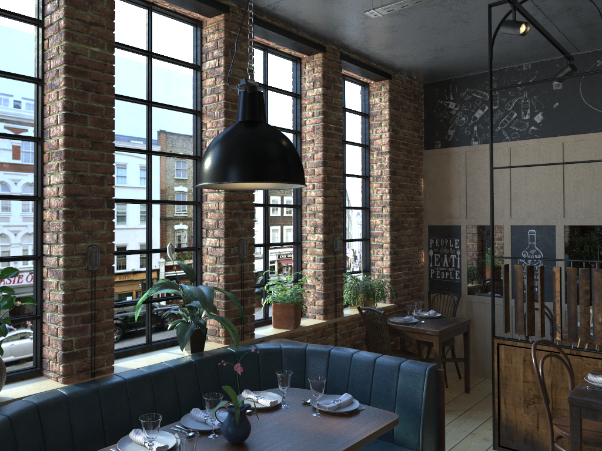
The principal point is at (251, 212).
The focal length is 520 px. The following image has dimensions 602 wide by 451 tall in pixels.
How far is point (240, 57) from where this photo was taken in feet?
12.6

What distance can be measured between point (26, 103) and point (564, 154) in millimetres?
4854

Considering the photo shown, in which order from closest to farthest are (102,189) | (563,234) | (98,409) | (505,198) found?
1. (98,409)
2. (102,189)
3. (563,234)
4. (505,198)

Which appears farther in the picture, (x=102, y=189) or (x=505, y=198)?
(x=505, y=198)

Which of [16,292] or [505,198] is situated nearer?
[16,292]

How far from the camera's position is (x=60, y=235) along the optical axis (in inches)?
112

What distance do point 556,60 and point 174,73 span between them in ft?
12.8

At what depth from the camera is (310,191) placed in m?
4.69

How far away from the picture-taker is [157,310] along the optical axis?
11.9 feet

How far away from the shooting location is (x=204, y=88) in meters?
3.89

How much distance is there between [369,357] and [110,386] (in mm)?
1615

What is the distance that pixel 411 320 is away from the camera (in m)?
4.99

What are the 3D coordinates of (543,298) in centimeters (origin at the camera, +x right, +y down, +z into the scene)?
(205, 61, 365)

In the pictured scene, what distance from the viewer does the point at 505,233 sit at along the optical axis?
544 centimetres

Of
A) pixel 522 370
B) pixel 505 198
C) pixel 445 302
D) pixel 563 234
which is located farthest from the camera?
pixel 445 302

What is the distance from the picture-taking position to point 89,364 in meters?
2.91

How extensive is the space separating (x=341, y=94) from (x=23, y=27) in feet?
9.33

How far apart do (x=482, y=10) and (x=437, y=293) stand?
306cm

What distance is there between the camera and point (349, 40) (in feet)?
15.3

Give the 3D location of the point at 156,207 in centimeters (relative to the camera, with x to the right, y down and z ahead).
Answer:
(-67, -3, 362)

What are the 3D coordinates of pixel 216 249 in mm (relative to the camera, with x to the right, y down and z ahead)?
(-254, 270, 3757)

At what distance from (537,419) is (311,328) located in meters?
1.75
